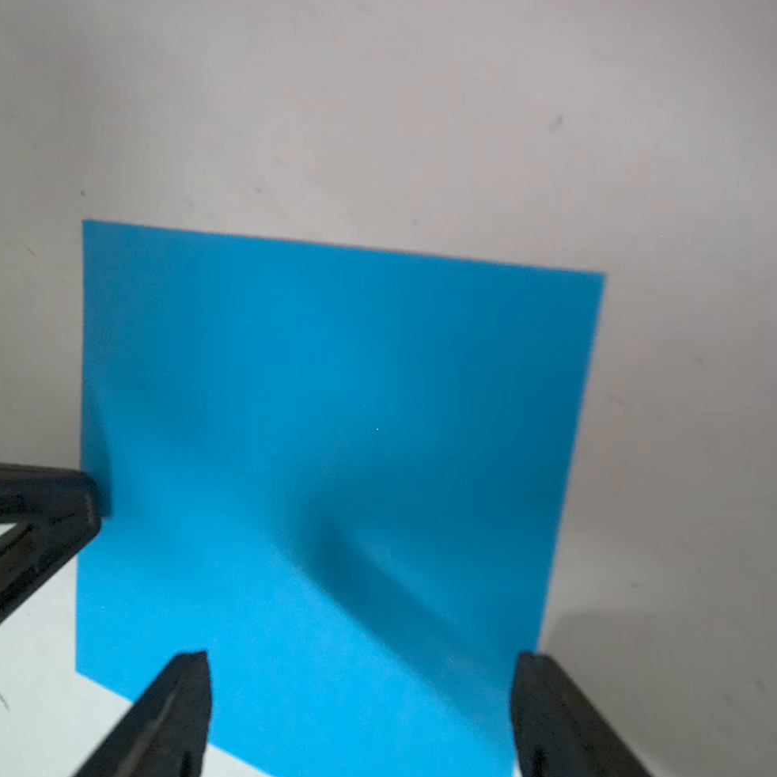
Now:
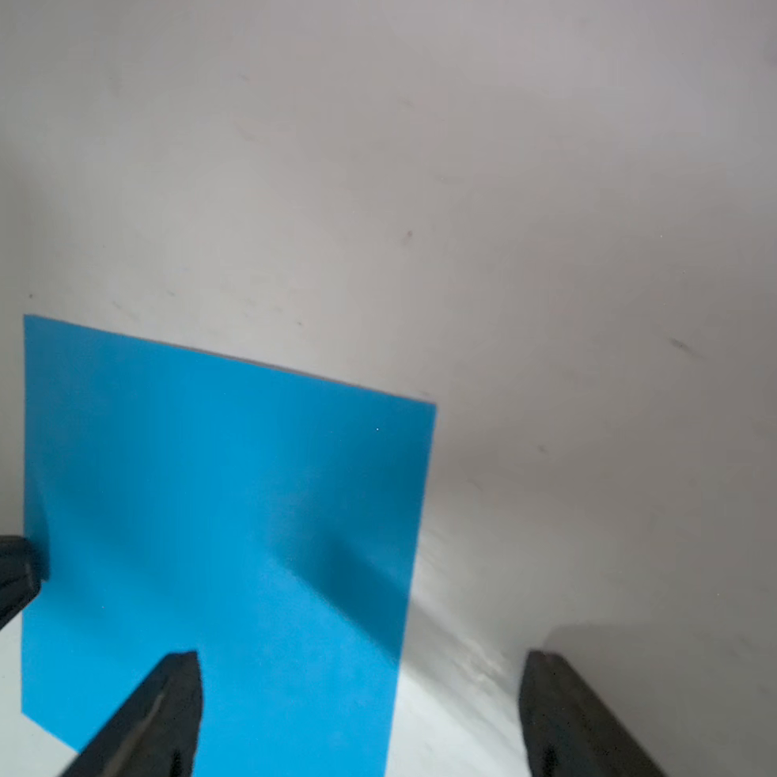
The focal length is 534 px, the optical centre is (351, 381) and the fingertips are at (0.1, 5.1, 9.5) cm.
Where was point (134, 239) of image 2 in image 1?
[219, 128]
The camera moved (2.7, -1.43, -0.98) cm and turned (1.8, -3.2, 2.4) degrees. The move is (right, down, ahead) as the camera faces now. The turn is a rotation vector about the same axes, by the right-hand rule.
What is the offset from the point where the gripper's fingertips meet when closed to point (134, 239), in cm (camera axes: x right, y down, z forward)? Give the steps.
Match in image 1: (219, 128)
Lens distortion: small
Without the rotation = (219, 128) rotated by (-1.8, 3.2, -2.4) degrees = (242, 156)
Parallax in x = 242 - 134 = 108 px
Pixels from centre = 242 - 351 = -109 px
Depth = (focal length * move right - pixels from centre * move ahead) / parallax = (534 * 2.7 - (-109) * (-0.98)) / 108 = (1441.8 - 106.82) / 108 = 1334.98 / 108 = 12.4 cm
Right of the camera ~ -5.0 cm
Down from the camera ~ -3.1 cm
From the fingertips = (right, down, depth) - fingertips = (-5.0, -3.1, 12.4) - (0.1, 5.1, 9.5) = (-5.1, -8.2, 2.9) cm
Would closing now pinch that exact spot? no
